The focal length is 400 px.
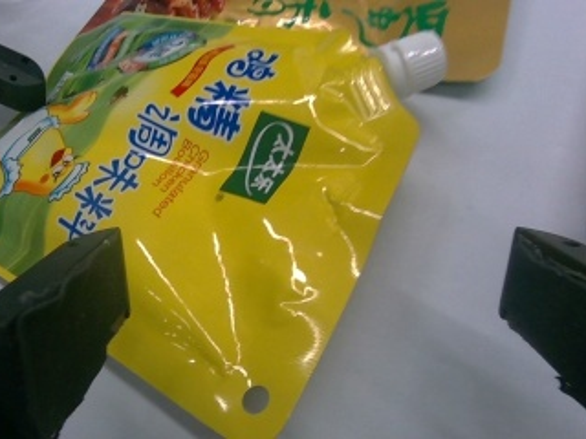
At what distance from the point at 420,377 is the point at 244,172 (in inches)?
3.37

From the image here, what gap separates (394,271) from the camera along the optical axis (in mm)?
130

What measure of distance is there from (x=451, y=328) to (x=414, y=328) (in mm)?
11

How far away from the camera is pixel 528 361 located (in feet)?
0.372

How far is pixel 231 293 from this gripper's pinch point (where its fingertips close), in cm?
3.0

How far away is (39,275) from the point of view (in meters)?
0.068

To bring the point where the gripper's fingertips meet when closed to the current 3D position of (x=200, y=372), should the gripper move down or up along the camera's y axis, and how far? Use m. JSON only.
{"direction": "down", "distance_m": 0.037}

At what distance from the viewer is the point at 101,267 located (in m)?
0.077

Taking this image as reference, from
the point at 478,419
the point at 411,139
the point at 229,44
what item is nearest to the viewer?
the point at 478,419

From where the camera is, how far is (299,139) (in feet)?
0.459

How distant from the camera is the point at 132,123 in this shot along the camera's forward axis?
15.1cm

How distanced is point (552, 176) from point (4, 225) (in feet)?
0.664

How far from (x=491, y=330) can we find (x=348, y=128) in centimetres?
7.7

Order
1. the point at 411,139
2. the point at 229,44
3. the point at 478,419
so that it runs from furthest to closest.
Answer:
the point at 229,44 → the point at 411,139 → the point at 478,419

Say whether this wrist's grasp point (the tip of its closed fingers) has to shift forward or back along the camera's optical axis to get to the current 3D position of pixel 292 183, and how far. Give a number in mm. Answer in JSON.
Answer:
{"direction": "forward", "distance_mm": 24}

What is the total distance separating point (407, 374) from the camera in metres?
0.115

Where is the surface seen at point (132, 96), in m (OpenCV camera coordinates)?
(-0.063, -0.049, 0.154)

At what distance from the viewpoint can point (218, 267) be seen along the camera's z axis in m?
0.127

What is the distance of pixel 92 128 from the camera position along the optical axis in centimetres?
15.2

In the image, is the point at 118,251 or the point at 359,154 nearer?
the point at 118,251

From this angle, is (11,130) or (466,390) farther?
(11,130)

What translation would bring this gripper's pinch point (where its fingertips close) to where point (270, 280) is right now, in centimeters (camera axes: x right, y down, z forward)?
(-1.2, 1.1, 1.1)

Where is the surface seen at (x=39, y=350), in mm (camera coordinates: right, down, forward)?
(-39, 20, 59)

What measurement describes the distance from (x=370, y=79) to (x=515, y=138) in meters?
0.058

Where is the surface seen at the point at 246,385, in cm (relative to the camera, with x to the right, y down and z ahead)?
(-1.3, 4.7, 11.2)

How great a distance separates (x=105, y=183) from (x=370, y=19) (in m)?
0.137
